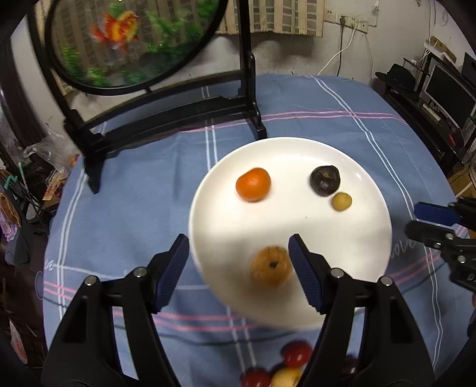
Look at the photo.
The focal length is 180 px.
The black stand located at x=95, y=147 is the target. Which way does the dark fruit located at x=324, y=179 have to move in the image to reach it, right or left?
left
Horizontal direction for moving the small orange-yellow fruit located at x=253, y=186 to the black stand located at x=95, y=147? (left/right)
left
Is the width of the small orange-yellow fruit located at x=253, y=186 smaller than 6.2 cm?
Yes
